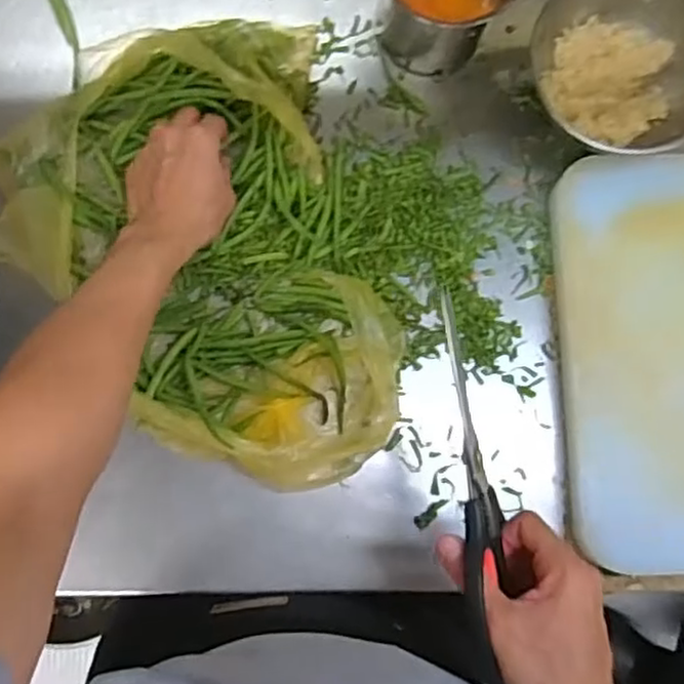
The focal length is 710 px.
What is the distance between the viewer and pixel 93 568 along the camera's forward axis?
536 millimetres

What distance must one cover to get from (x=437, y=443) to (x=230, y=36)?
38.2cm

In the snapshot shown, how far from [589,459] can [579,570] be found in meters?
0.155

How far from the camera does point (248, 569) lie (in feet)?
1.909

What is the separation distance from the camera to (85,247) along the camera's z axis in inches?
23.79

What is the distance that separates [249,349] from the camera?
0.585 m

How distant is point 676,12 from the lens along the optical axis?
24.54 inches

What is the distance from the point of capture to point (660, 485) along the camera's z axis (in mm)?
580

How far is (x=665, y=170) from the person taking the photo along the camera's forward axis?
2.065 ft

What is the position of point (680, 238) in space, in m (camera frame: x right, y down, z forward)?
(0.273, -0.083, 0.618)

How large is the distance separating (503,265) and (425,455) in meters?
0.179

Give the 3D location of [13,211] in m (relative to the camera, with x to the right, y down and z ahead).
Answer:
(-0.279, -0.109, 0.579)

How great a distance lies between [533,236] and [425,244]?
96 millimetres

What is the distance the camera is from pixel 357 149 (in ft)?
2.108

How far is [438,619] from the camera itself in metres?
0.549

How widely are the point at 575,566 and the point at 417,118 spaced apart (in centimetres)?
40.2

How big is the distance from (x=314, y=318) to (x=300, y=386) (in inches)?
2.37

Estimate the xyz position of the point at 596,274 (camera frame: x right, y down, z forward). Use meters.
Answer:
(0.202, -0.053, 0.602)
